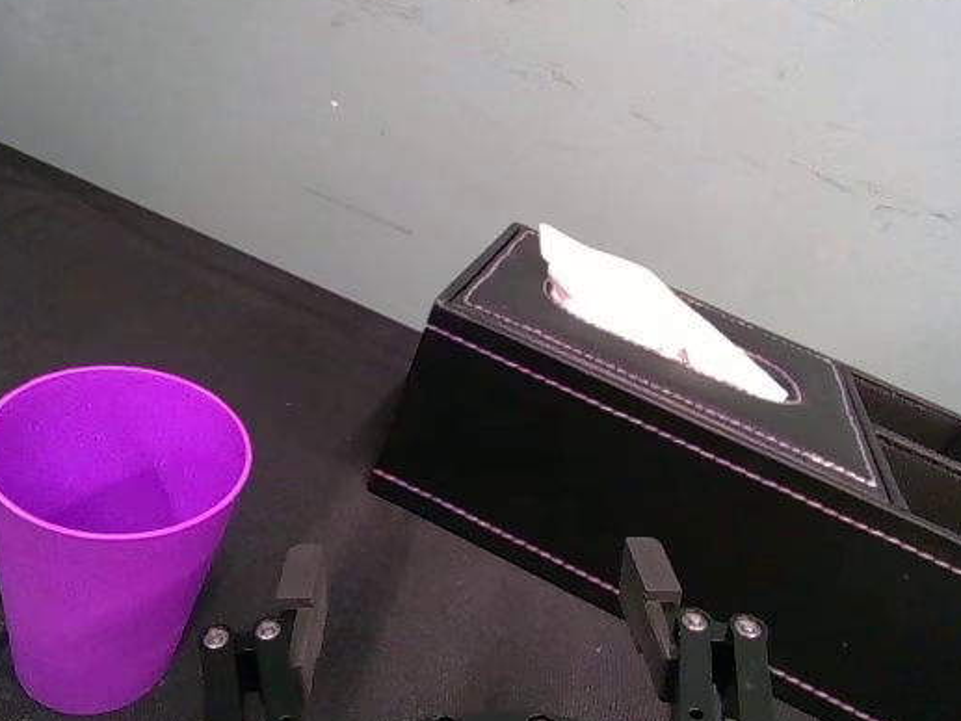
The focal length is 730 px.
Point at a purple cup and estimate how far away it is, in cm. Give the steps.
Pixel: (116, 467)
Edge pixels: (97, 366), (156, 684)
Size in the image = √((156 − 97)² + (684 − 366)²) = 323 px
Physical size ≈ 9.1 cm
Distance = focal length × physical size / size in the image = 730 × 9.1 / 323 = 20.6 cm
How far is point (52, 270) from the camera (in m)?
0.382
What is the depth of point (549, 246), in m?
0.311
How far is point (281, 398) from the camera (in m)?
0.351
